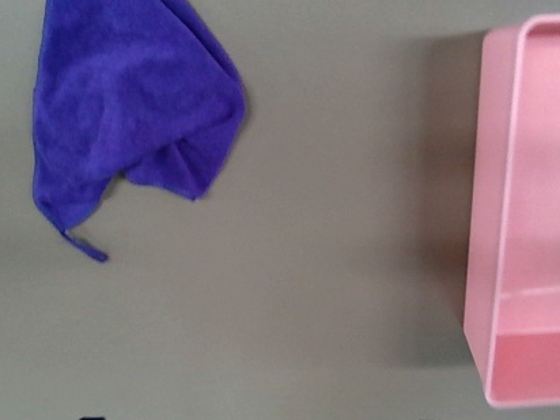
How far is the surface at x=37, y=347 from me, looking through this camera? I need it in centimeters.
approximately 55.6 centimeters
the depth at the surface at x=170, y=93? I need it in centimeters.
approximately 44.8 centimeters
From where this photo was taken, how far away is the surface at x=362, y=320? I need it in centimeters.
approximately 53.7 centimeters
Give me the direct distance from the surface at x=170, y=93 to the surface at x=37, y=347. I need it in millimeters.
approximately 312 millimeters
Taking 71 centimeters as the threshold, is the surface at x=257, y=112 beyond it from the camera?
nope
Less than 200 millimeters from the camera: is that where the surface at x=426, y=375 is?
nope
